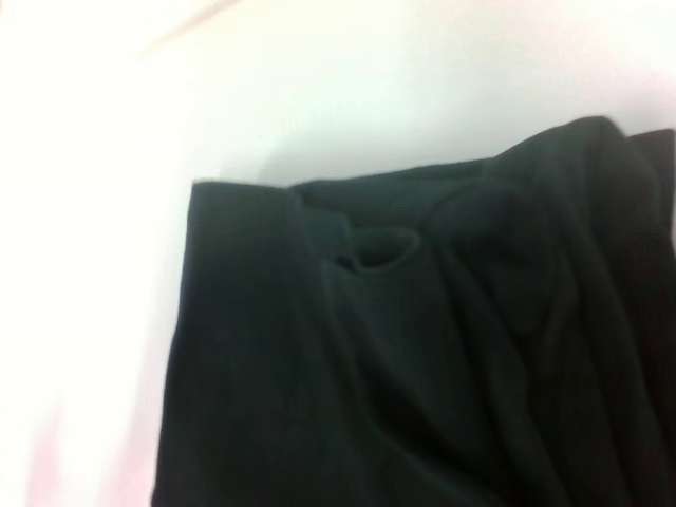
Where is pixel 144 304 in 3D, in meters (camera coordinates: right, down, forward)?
(-0.134, 0.033, 0.428)

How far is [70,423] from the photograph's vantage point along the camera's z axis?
458 millimetres

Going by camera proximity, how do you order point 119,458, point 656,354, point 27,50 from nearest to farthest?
point 656,354
point 119,458
point 27,50

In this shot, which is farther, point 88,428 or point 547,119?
point 88,428

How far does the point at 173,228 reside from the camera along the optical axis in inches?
16.71

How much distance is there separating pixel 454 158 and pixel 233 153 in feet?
0.542

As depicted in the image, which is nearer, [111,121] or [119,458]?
[119,458]

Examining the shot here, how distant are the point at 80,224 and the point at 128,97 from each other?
10.8 centimetres

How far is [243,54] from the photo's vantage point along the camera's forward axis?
41.4cm

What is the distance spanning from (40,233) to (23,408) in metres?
0.148

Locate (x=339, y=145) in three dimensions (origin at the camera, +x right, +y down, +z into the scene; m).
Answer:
(-0.003, -0.058, 0.338)

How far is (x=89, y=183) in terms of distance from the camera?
520mm

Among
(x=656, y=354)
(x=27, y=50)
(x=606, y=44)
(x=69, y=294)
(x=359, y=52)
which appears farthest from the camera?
(x=27, y=50)

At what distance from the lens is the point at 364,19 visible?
1.134ft

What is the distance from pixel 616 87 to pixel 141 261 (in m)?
0.322

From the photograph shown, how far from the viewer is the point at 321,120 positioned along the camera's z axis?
1.152 ft

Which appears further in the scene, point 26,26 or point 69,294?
point 26,26

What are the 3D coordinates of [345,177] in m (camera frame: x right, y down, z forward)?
(0.001, -0.040, 0.327)

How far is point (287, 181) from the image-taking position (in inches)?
14.09

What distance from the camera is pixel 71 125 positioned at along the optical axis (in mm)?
567

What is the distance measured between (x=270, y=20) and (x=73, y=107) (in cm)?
25.7

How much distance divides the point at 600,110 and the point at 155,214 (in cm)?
30.3

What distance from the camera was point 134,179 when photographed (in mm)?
474
